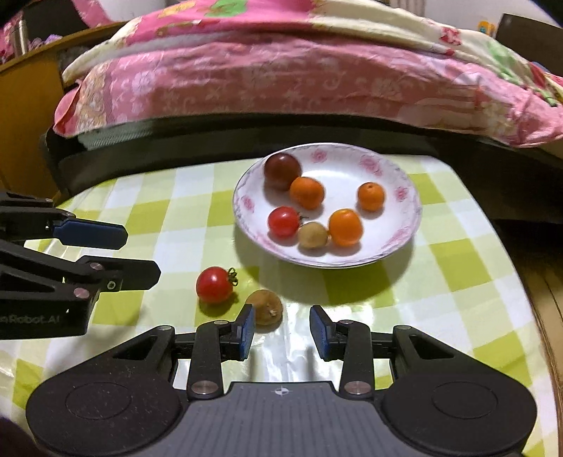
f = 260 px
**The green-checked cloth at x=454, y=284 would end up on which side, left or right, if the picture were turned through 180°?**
left

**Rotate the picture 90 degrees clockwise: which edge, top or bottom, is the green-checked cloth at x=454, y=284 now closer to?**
bottom

